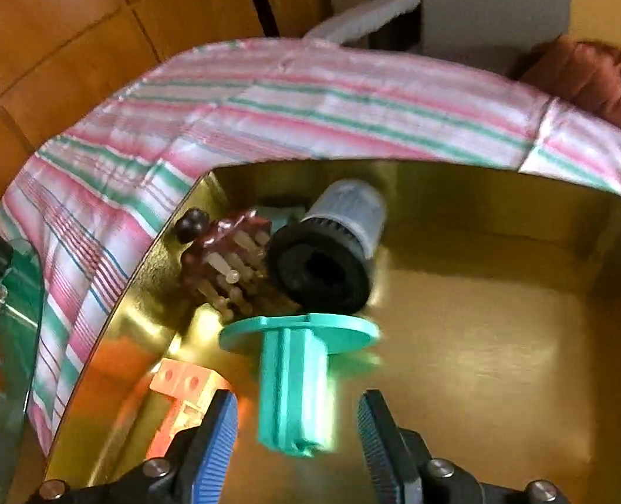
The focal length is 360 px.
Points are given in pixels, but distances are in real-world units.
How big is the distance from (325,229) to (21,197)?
1.946 ft

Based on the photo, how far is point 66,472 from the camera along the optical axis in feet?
0.440

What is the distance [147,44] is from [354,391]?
937mm

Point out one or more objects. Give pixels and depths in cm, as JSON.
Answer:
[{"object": "tray", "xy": [511, 334], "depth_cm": 16.7}]

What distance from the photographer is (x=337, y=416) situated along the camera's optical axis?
0.537 ft

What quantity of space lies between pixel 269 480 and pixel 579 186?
224mm

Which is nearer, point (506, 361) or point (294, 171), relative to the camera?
point (506, 361)

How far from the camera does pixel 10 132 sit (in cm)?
54.8

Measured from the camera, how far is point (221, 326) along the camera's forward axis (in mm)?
216

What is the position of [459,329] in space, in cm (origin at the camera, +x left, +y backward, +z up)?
(-7.9, -17.7, -3.9)

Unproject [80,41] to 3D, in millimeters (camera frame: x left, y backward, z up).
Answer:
(506, -598, 508)

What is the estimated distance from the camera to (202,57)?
1.962 feet

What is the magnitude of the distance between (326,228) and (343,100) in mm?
235

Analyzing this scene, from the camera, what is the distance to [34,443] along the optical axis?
19.2cm

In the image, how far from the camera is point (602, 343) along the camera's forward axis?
5.75 inches

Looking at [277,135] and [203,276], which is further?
[277,135]

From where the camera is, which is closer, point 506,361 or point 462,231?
point 506,361

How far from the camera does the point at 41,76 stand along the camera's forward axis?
1.837 ft
